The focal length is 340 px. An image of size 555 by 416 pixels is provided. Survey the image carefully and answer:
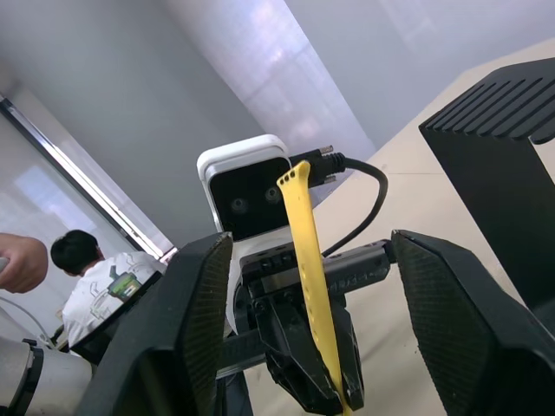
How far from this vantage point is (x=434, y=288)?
2.98 inches

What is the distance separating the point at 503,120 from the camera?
144 millimetres

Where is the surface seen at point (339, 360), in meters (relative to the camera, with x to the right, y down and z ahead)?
(0.020, 0.047, 0.107)

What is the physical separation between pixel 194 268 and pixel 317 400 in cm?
5.8

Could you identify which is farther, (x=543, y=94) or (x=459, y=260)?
(x=543, y=94)

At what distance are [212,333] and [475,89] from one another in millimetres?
183

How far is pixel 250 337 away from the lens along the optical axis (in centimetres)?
16.3

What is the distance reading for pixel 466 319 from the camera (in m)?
0.06

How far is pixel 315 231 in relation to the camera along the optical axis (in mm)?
109

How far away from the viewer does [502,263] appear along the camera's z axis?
0.21 m

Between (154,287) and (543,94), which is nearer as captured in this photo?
(154,287)

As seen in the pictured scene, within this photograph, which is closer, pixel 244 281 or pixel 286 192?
pixel 286 192

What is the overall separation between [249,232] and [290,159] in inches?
1.77

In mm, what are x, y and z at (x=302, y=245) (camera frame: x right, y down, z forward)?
(8, 12, 111)

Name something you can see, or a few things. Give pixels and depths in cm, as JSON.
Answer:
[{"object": "upright yellow strap", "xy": [311, 287], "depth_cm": 10.6}]

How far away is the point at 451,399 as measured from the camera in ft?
0.23

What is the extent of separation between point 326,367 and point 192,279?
5.6 cm

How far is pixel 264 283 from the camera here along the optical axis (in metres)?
0.16
